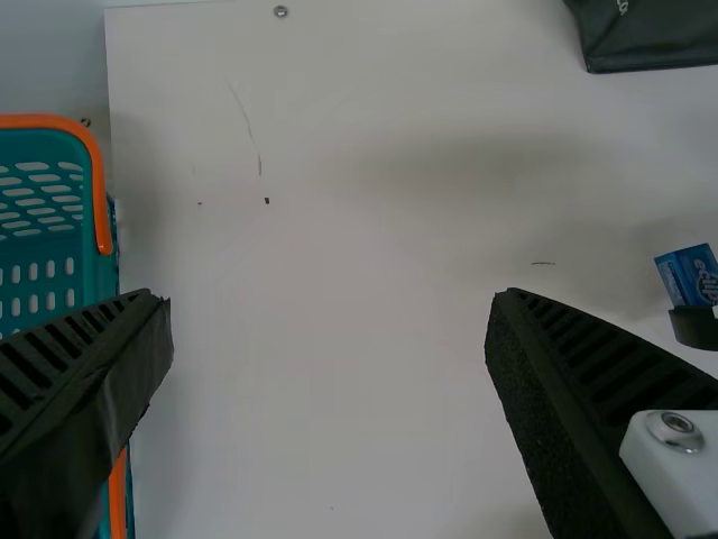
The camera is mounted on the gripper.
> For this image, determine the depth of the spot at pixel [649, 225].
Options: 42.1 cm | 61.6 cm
42.1 cm
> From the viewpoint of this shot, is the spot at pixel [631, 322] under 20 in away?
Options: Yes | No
Yes
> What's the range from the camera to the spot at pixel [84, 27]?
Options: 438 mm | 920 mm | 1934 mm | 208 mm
438 mm
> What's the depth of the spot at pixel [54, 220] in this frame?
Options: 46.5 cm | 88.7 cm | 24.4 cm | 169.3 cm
46.5 cm
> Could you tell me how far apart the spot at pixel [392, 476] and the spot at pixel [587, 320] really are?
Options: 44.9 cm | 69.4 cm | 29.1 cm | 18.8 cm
29.1 cm
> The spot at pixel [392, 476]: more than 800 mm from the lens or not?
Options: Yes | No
No
